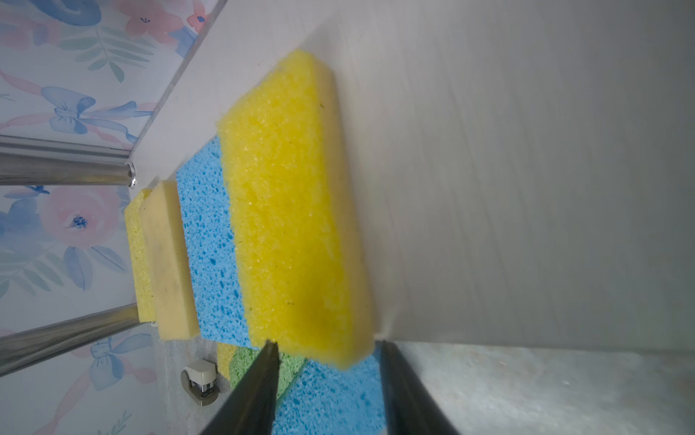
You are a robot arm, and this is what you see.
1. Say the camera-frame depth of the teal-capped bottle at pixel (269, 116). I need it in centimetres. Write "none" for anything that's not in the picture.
none
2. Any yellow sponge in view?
Yes.
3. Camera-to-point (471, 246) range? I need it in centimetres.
8.0
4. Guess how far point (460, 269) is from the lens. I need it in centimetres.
8.2
